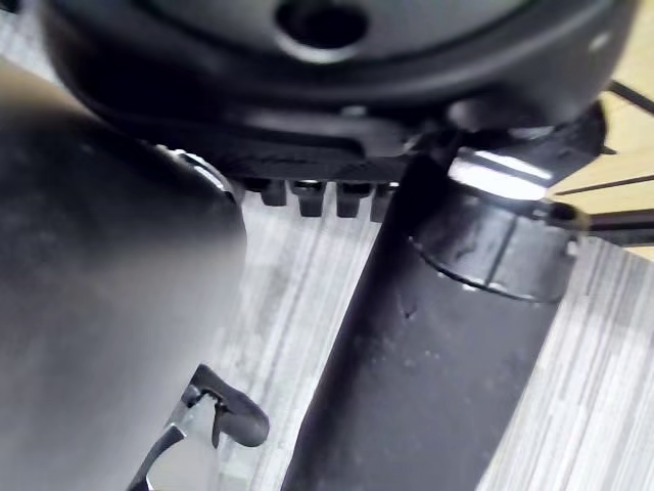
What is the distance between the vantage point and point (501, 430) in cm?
6.1

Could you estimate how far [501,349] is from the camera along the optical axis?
0.175 ft

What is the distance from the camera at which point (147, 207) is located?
0.201 ft

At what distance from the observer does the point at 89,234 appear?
0.159 feet

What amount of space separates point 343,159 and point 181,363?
6.3cm

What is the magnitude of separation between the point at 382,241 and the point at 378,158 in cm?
1.7

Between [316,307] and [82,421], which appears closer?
[82,421]

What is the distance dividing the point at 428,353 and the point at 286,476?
5.7 cm

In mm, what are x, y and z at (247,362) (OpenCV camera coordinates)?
(-183, 198, 608)

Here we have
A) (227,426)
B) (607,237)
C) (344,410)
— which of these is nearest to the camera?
(344,410)

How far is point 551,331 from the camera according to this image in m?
0.71

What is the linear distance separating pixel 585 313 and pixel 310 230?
67.1 cm

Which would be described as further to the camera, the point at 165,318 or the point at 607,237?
the point at 607,237

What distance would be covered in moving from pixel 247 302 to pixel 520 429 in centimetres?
70.1

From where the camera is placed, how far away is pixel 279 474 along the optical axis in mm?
636

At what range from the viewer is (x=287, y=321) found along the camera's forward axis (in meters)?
0.61

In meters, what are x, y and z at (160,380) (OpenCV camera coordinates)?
(-0.039, 0.025, 0.067)

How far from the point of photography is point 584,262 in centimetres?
69.9

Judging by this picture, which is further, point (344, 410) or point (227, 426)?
point (227, 426)

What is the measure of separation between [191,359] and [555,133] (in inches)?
3.81

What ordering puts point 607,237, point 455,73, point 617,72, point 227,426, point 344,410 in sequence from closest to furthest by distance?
point 455,73
point 344,410
point 617,72
point 227,426
point 607,237

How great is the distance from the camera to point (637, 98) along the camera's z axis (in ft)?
0.96

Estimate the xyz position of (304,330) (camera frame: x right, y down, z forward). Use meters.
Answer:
(-0.072, 0.137, 0.616)
